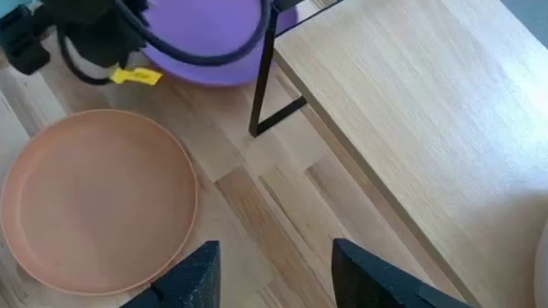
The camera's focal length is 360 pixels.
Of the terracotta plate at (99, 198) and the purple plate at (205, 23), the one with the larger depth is the purple plate.
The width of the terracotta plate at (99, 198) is 18.8 cm.
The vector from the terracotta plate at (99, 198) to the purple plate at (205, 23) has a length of 23.9 cm.
